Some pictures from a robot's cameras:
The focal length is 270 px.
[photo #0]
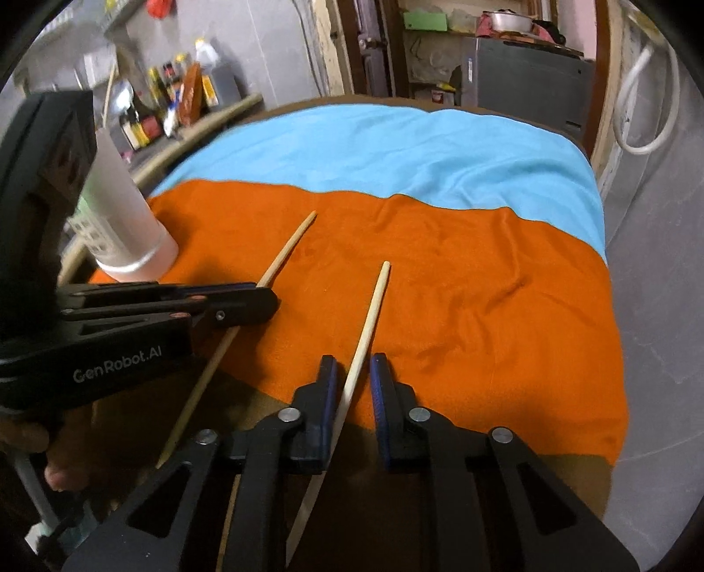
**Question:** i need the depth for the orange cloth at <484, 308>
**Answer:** The camera is 12.8 cm from the orange cloth at <484, 308>.

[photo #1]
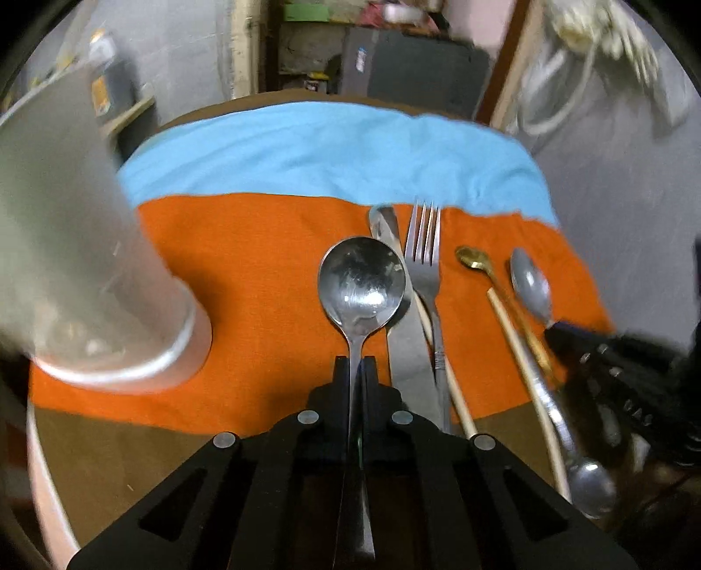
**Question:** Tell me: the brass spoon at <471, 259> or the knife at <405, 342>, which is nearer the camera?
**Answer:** Should be the knife.

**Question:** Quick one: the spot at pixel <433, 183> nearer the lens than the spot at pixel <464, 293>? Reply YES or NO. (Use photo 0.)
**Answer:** NO.

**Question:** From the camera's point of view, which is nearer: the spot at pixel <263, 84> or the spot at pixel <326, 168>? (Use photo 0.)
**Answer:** Going with the spot at pixel <326, 168>.

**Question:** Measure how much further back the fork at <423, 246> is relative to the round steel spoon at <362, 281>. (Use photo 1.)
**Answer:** My estimate is 4.5 cm.

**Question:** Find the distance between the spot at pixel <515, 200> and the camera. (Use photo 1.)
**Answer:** It's 22.5 cm away.

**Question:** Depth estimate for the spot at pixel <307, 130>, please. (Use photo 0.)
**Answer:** About 25.1 cm from the camera.

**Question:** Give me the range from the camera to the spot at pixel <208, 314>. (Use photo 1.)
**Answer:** Close to 12.9 cm.

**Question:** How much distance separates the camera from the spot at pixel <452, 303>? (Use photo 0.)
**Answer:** Roughly 13.3 cm from the viewpoint.

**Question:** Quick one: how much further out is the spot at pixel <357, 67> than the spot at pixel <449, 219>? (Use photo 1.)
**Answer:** About 58.2 cm further away.

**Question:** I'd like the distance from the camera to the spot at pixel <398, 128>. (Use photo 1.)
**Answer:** The depth is 23.5 cm.

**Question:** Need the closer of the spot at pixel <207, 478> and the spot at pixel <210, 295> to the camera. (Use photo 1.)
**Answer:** That would be the spot at pixel <207, 478>.

